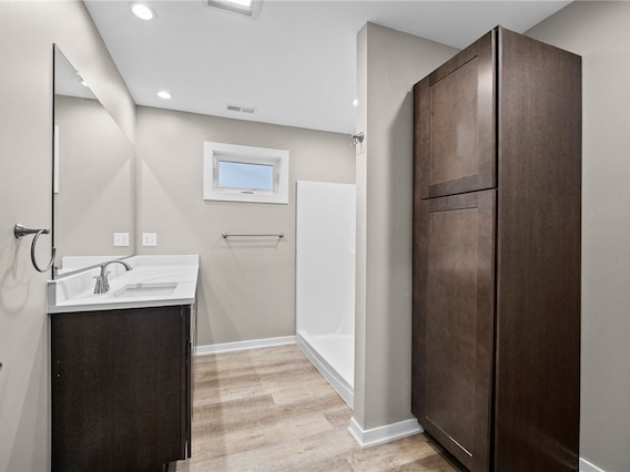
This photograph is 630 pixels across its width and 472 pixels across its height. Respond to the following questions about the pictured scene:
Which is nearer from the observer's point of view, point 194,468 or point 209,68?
point 194,468

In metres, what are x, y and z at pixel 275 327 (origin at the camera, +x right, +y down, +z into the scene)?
(-0.42, 0.96, 3.01)

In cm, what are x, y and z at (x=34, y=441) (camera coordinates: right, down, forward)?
(-104, 76, 102)

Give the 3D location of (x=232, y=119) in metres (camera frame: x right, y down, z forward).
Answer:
(-0.83, -1.17, 2.85)

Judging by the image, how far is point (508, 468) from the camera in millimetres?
1236

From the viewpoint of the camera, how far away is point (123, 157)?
6.99 feet

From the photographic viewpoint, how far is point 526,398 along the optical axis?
128 cm

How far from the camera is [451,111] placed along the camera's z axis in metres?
1.43

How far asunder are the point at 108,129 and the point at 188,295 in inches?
49.6

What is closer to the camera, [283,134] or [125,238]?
[125,238]

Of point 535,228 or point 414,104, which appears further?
point 414,104

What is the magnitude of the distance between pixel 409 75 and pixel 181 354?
1918 millimetres

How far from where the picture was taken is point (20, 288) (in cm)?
96

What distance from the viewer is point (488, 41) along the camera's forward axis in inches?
48.5

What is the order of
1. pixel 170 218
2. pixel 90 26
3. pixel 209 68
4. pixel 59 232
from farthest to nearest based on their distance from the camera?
pixel 170 218 > pixel 209 68 > pixel 90 26 > pixel 59 232

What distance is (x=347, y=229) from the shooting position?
318cm

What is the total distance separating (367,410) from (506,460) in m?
0.63

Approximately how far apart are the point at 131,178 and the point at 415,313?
7.95ft

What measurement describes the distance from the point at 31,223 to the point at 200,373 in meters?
1.80

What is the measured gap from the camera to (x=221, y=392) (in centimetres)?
209

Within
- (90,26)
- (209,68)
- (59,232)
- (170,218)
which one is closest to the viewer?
(59,232)

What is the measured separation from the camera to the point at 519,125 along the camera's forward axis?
1250mm

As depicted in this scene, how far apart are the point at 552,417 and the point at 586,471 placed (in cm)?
38
